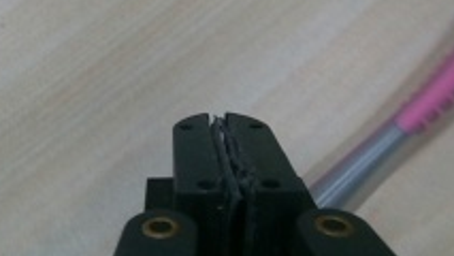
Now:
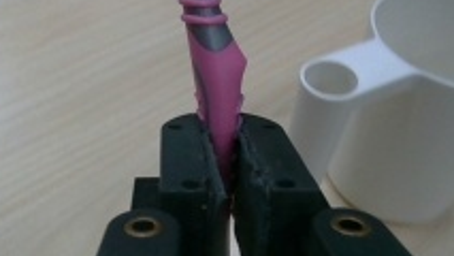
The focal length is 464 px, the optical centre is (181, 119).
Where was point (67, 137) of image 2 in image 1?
out of view
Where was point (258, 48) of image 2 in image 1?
out of view
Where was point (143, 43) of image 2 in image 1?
out of view
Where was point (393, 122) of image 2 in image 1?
out of view
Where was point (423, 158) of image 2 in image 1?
out of view
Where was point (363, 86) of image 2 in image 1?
out of view
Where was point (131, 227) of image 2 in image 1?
on the gripper
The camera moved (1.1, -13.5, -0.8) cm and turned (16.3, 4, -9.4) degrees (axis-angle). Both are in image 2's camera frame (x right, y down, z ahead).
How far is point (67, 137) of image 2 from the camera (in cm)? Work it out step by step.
Match in image 1: out of view, so can't triangulate
Depth ≈ 27.8 cm
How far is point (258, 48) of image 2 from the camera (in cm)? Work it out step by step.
Match in image 1: out of view, so can't triangulate
Depth ≈ 34.0 cm
